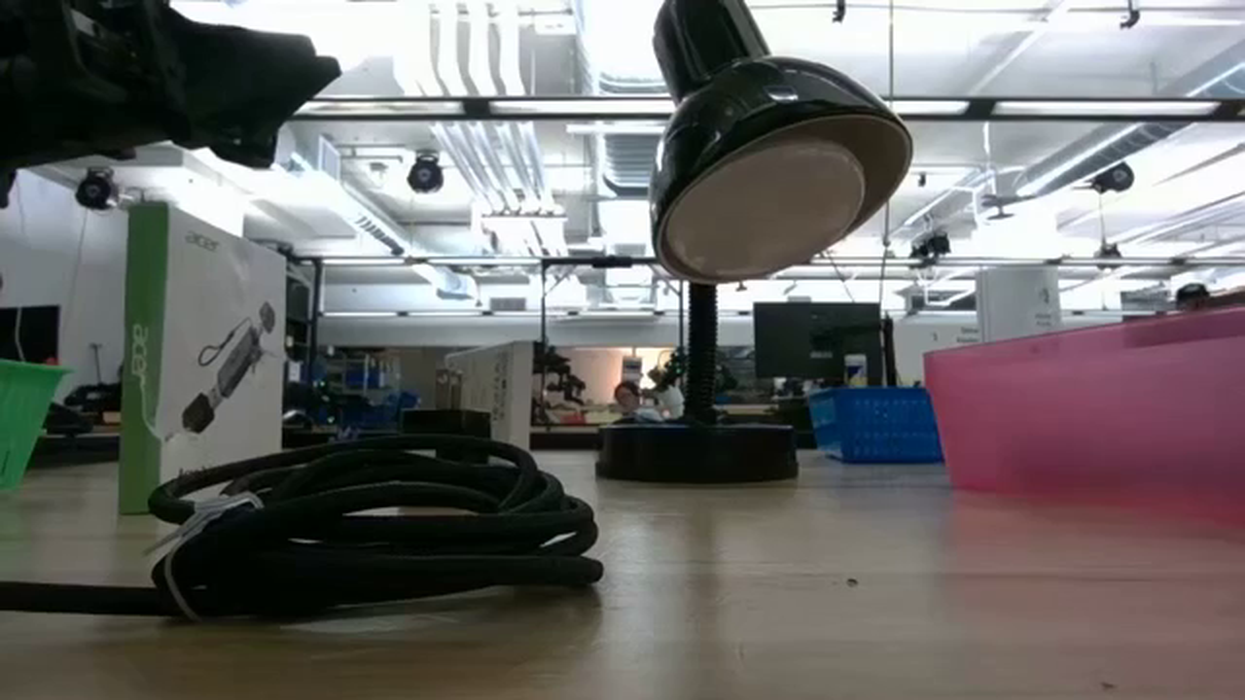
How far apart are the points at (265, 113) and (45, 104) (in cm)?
10.4
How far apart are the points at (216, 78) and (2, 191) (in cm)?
16.2
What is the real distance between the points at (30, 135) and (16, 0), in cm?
10.5
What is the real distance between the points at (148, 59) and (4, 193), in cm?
15.0
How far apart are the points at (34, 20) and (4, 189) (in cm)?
15.7
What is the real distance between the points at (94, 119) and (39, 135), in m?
0.033
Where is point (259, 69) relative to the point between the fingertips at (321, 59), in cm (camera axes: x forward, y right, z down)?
-2.4, -2.2, 1.6
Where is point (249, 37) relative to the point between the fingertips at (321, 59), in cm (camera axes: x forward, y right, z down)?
-2.6, -2.6, 0.1
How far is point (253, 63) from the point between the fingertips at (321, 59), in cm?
3.8
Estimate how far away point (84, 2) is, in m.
0.336
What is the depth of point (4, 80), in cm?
33.8
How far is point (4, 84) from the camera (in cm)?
33.8
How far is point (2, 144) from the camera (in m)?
0.351
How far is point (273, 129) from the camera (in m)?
0.400
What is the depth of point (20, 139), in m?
0.350
